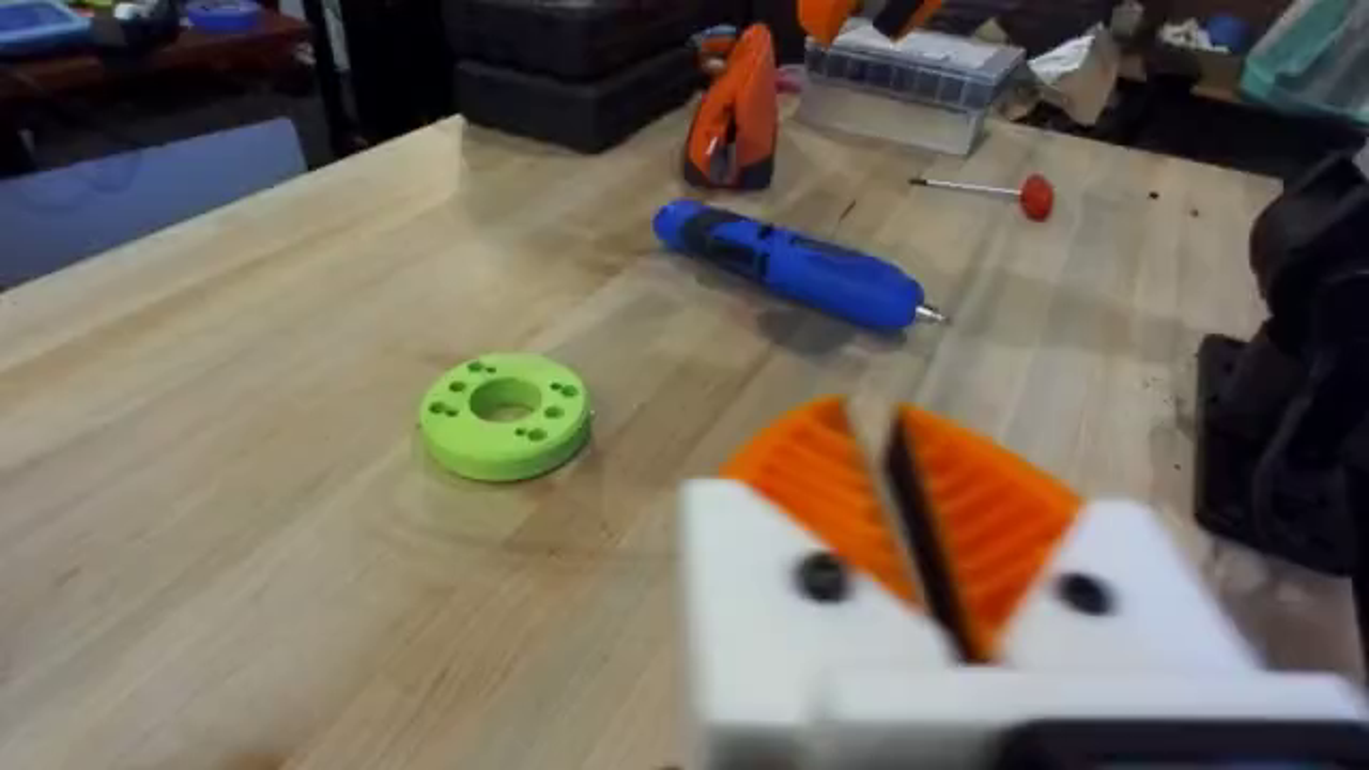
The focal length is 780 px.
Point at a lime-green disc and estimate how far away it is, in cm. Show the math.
Pixel: (505, 405)
Endpoints: (420, 417), (589, 417)
Size in the image = 589 - 420 = 169 px
Real size: about 8.7 cm
Distance = focal length * real size / size in the image = 780 * 8.7 / 169 = 40.2 cm
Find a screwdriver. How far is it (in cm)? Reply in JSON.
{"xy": [1034, 195], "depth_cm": 68.1}
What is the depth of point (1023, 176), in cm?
75.9
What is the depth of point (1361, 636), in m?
0.356
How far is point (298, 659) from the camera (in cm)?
31.3
